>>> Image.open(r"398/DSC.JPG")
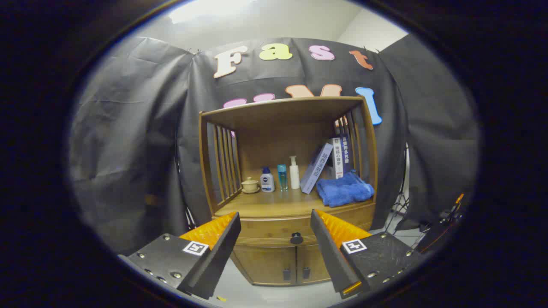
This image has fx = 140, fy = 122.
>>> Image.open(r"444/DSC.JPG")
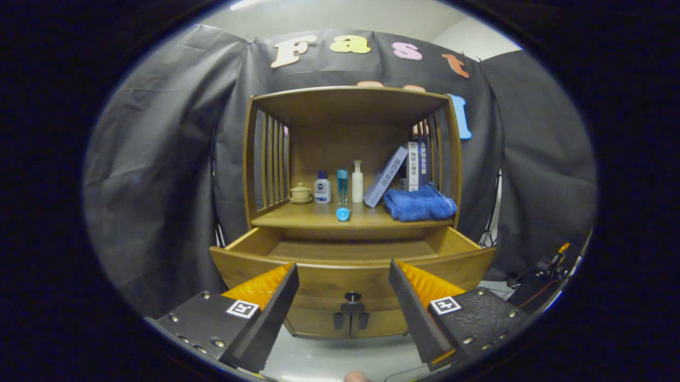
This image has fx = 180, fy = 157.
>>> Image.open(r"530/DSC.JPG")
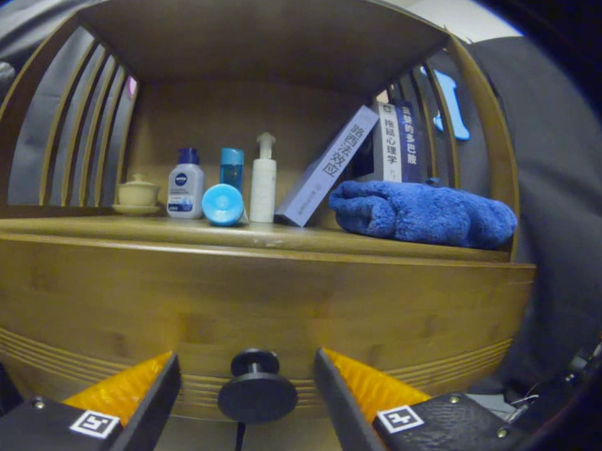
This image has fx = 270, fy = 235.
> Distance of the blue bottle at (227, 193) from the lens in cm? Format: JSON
{"result_cm": 18.3}
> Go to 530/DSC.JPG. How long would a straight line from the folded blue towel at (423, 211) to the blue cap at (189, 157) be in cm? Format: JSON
{"result_cm": 35.8}
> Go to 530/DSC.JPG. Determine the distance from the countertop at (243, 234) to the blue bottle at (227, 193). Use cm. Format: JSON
{"result_cm": 4.9}
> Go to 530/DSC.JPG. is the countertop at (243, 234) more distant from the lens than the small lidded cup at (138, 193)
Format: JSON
{"result": false}
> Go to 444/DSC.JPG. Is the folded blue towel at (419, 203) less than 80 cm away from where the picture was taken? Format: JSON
{"result": true}
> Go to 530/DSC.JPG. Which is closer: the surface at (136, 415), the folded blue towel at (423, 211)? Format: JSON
{"result": "surface at (136, 415)"}
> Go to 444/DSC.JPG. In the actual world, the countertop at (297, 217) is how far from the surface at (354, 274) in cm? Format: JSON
{"result_cm": 28.1}
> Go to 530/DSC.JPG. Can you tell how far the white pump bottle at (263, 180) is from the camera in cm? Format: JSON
{"result_cm": 45.4}
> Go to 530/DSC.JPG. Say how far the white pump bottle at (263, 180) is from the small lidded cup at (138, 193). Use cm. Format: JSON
{"result_cm": 21.1}
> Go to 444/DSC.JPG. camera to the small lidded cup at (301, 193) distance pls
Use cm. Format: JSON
{"result_cm": 62.8}
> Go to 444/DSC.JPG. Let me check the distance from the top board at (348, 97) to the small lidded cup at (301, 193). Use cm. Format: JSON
{"result_cm": 40.4}
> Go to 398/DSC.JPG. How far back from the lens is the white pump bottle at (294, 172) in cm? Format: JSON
{"result_cm": 76.5}
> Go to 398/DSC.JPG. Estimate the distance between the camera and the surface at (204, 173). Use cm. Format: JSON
{"result_cm": 42.5}
